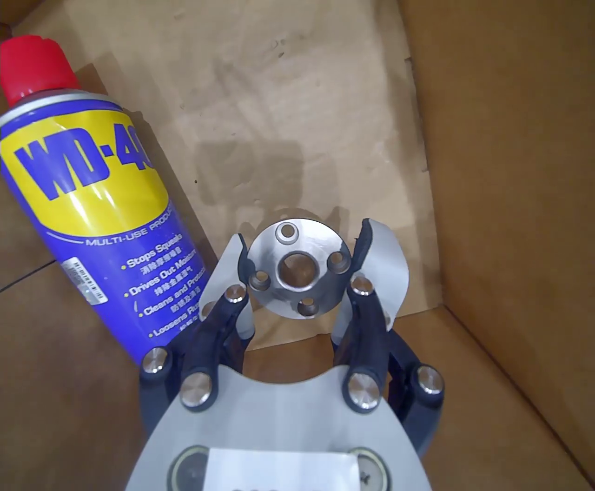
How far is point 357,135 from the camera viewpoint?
13.4 cm

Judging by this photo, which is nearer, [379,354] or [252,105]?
[379,354]

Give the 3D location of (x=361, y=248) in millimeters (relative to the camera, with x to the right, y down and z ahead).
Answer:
(31, 4, 103)

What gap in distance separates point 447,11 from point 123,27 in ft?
0.541

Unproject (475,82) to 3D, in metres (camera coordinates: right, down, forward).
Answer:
(0.075, -0.065, 0.085)

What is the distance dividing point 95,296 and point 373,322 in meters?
0.126

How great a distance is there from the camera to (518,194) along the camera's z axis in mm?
84

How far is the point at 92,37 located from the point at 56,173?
0.319 feet

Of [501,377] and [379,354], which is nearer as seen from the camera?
[379,354]

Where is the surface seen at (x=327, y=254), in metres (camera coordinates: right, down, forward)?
(0.016, 0.008, 0.109)

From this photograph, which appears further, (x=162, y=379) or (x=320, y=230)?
(x=320, y=230)

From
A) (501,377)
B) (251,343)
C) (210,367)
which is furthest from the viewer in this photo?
(251,343)

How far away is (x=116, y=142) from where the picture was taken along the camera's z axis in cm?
9.9

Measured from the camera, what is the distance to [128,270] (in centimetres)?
10.2

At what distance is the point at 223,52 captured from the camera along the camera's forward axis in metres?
0.117

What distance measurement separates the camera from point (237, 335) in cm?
8.8

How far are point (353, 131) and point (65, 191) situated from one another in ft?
0.484

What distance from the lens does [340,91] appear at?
125 mm

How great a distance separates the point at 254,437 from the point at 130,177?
0.115m

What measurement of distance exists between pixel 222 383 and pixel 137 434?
0.127 metres

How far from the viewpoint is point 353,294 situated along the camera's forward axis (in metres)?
0.087

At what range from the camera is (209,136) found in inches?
5.31

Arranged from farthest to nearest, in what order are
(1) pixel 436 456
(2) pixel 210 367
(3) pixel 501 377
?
(3) pixel 501 377 → (1) pixel 436 456 → (2) pixel 210 367
